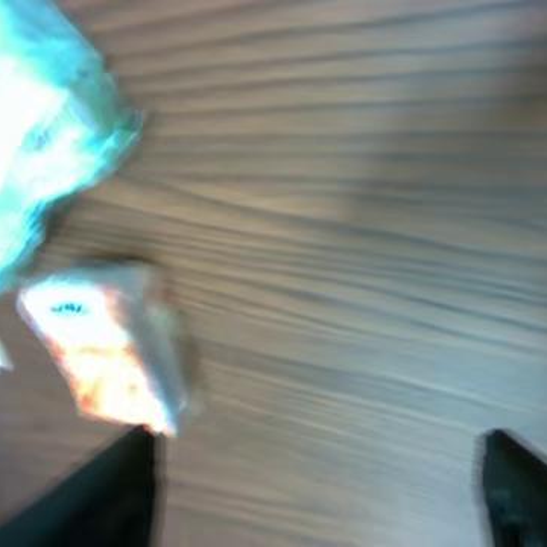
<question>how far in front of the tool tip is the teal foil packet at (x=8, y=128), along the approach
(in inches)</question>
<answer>3.9</answer>
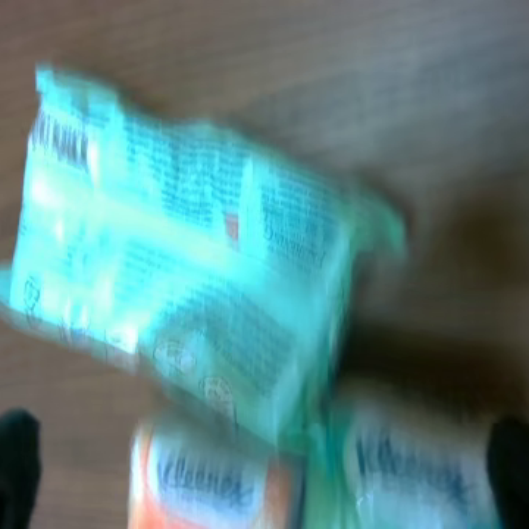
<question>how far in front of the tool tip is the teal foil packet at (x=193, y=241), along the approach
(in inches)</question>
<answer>1.9</answer>
